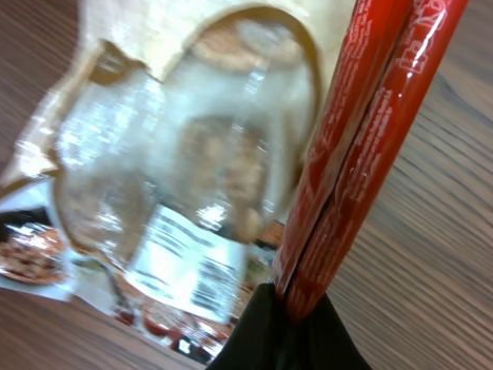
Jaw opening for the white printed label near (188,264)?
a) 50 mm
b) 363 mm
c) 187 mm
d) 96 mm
a)
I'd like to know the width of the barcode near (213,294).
17 mm
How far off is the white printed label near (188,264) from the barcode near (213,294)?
18 mm
